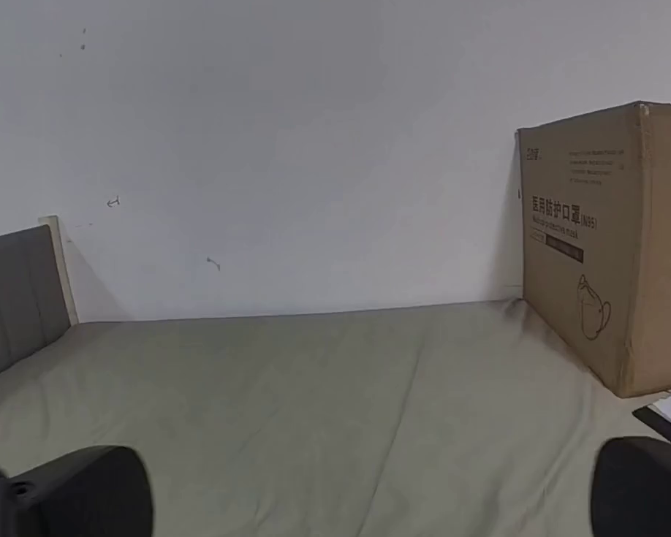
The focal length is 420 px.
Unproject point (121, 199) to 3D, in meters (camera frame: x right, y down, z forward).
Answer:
(-0.690, -0.217, 1.220)

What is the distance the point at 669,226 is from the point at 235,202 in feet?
3.50

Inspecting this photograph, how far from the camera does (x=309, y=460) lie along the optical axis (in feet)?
1.84

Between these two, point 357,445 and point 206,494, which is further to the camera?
point 357,445

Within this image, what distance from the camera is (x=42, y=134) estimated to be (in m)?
1.19

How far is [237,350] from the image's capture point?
0.99m

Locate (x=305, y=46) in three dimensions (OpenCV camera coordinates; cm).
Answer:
(-9.4, -62.6, 106.8)

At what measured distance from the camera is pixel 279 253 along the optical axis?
47.58 inches

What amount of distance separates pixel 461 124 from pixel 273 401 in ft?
2.83

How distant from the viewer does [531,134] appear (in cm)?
96.6

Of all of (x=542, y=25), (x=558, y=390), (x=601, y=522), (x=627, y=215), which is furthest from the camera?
(x=542, y=25)

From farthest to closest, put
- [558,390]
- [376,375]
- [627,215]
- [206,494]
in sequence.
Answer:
[376,375], [558,390], [627,215], [206,494]

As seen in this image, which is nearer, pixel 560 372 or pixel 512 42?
pixel 560 372

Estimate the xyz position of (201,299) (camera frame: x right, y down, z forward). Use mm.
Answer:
(-421, 100, 1265)

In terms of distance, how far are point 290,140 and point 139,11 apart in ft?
2.26

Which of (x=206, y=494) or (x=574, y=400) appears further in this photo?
(x=574, y=400)

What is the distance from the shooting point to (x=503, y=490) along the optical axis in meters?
0.45

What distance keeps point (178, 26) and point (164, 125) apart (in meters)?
0.31

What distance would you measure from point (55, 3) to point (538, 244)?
178.9cm

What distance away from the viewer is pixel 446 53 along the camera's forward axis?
1031 millimetres

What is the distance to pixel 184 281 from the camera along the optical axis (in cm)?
125.8

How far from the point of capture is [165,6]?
1.07 meters

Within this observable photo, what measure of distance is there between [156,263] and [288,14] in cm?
85.6
